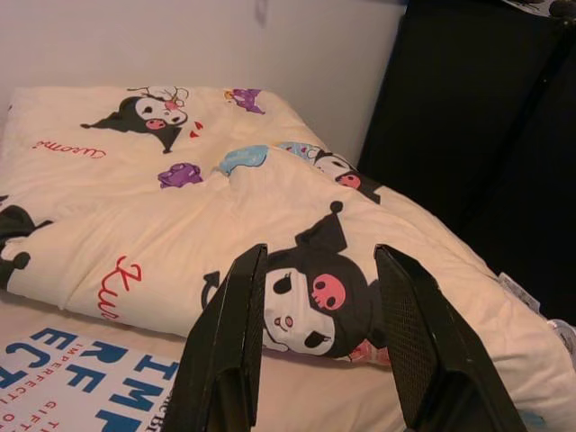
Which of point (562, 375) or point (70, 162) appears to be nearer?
point (562, 375)

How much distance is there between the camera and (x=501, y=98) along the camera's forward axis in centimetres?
90.5

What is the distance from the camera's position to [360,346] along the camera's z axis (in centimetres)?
37.9

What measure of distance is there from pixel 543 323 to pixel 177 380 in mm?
448

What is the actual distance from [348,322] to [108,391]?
0.24 metres

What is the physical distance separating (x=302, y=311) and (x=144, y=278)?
6.85 inches

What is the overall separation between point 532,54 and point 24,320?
42.51 inches

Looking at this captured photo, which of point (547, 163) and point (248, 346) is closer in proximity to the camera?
point (248, 346)

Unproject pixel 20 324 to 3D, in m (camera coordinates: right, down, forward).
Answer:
(-0.308, 0.130, 0.415)

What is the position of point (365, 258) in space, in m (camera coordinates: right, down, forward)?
(0.087, 0.054, 0.415)

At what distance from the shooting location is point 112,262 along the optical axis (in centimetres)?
40.1

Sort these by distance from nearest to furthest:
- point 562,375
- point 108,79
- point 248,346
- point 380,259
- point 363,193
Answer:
point 248,346 → point 380,259 → point 562,375 → point 363,193 → point 108,79

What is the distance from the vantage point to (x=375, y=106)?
1.25m

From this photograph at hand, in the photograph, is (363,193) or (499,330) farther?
(363,193)

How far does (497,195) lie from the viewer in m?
0.96

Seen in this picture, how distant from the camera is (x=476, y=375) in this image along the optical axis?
0.07 m

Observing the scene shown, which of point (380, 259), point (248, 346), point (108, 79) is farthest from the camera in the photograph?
point (108, 79)

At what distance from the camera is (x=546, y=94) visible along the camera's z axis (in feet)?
2.74

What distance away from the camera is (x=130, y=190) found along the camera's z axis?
22.11 inches

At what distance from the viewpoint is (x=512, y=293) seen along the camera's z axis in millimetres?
419

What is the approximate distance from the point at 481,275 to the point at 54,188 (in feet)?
1.96

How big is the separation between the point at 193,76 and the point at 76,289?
64.9cm

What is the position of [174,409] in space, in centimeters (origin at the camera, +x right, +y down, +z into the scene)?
(-2.0, 3.5, 6.4)
